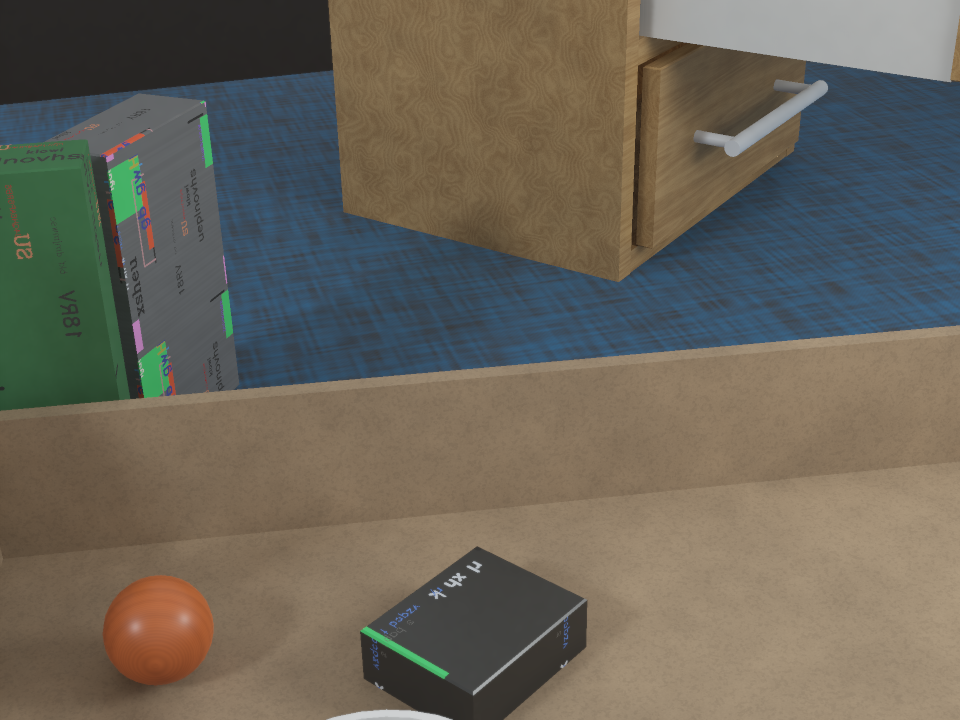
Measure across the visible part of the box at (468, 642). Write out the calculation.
Physical size: about 7.6 cm
Edges: (402, 701), (542, 578)
Apparent size = sqrt((542 - 402)^2 + (701 - 578)^2) = 186 px
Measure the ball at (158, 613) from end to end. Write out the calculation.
Physical size: about 4.2 cm
Edges: (158, 575), (158, 684)
Apparent size = 684 - 575 = 109 px
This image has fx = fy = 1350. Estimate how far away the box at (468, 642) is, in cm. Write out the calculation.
Depth = focal length * physical size / apparent size = 1350 * 7.6 / 186 = 55.2 cm
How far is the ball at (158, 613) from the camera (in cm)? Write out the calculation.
Depth = focal length * physical size / apparent size = 1350 * 4.2 / 109 = 52.0 cm
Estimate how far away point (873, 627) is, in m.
0.563
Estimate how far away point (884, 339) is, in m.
0.633
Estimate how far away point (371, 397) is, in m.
0.605
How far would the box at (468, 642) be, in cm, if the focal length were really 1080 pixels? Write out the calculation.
Depth = focal length * physical size / apparent size = 1080 * 7.6 / 186 = 44.1 cm
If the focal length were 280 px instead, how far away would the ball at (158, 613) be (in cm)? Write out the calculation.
Depth = focal length * physical size / apparent size = 280 * 4.2 / 109 = 10.8 cm
